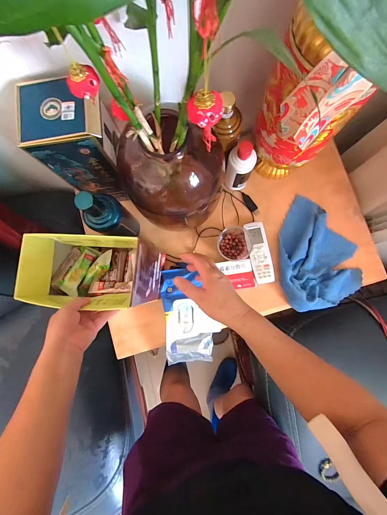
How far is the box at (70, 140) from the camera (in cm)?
44.3
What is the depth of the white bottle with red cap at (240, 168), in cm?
54.8
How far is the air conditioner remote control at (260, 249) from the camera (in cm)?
58.9
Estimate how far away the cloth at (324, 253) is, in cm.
58.2
